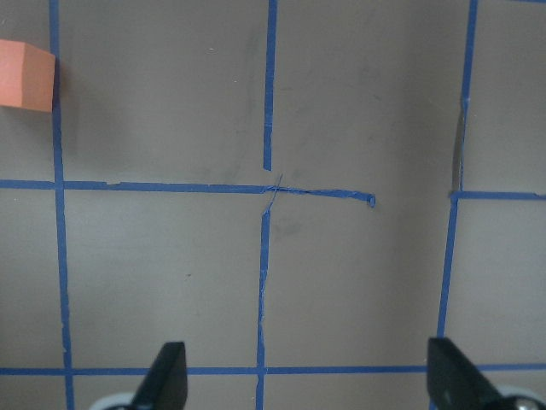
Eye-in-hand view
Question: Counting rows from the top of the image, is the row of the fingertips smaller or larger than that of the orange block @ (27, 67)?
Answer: The row number is larger for the fingertips.

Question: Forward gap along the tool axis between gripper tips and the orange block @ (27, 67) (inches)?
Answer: I'd say 9.9 in.

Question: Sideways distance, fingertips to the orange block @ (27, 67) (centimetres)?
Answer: 26.2 cm left, roughly.

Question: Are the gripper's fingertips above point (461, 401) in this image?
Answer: Yes.

